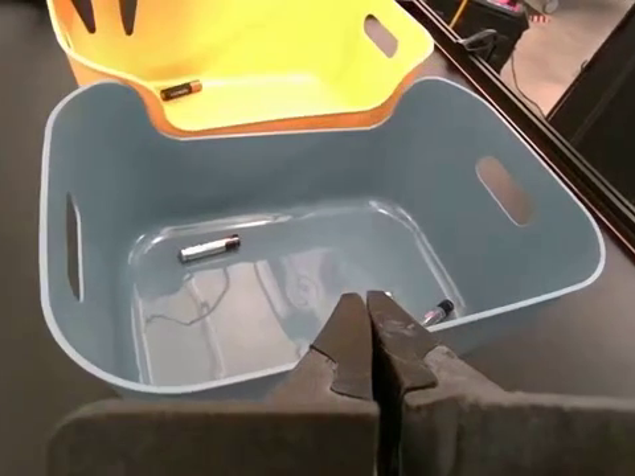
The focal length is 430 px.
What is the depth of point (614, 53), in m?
1.48
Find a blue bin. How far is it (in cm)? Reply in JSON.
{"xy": [412, 206], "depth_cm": 38.2}
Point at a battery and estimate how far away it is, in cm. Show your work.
Position in the image: (224, 245)
Edges: (178, 257), (239, 240)
Size in the image = √((239 - 178)² + (257 - 240)²) = 63 px
True size ≈ 4.6 cm
Distance from the camera = focal length × true size / size in the image = 430 × 4.6 / 63 = 31.4 cm
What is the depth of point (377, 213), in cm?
38.7
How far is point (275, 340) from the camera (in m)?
0.29
